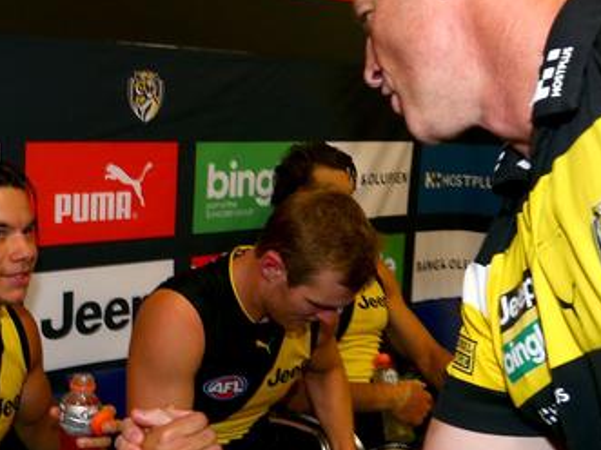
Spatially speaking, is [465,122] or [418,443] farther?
[418,443]

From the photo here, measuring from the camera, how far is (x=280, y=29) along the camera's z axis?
325cm

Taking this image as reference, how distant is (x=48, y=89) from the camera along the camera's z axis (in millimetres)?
2596

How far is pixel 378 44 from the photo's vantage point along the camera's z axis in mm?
1073

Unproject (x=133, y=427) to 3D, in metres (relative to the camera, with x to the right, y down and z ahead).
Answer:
(-0.26, 0.31, 1.43)

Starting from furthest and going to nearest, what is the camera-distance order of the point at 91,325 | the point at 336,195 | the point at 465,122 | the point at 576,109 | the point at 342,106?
the point at 342,106 > the point at 91,325 > the point at 336,195 > the point at 465,122 > the point at 576,109

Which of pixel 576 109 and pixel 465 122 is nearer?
pixel 576 109

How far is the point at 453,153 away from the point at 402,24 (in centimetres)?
292

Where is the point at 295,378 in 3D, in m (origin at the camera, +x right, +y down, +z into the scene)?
(-0.02, 0.45, 2.72)

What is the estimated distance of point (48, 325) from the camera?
2714mm

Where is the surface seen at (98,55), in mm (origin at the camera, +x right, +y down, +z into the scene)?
(-593, -501, 2706)

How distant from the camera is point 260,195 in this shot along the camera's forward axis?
3.22 m

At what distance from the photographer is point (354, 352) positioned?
128 inches

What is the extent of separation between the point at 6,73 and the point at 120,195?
20.3 inches

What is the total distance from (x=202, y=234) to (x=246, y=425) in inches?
27.8

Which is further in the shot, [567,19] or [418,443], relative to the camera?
[418,443]

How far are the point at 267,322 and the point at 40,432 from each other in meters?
0.67

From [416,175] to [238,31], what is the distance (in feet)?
3.41

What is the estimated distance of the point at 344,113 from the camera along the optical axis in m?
3.43

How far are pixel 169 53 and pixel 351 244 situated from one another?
0.99m

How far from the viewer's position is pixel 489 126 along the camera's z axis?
3.39ft

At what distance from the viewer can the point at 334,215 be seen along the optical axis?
229 cm

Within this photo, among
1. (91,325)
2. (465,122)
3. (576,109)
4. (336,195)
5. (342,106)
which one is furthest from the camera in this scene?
(342,106)
